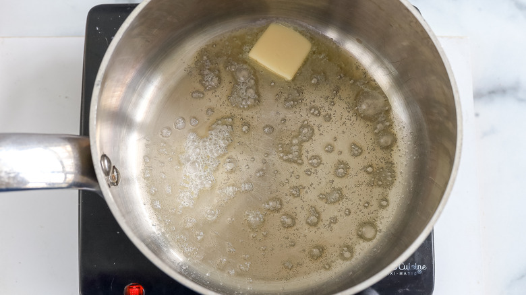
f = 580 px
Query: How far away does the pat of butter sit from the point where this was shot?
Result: 0.361 meters
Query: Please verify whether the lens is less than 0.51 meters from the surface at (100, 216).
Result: Yep
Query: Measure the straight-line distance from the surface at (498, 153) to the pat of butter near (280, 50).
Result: 0.159 meters
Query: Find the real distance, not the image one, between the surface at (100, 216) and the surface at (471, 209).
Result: 0.227 meters
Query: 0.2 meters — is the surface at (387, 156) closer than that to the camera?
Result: Nope
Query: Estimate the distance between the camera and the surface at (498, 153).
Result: 0.381 meters
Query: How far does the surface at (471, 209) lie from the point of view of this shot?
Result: 0.366 meters
